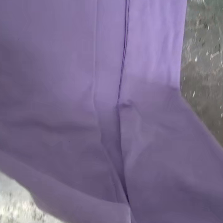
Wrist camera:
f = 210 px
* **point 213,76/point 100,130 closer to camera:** Point 100,130
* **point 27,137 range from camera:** 18 centimeters
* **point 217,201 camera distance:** 13 centimeters
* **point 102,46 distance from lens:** 22 centimeters
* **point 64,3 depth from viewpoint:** 19 centimeters
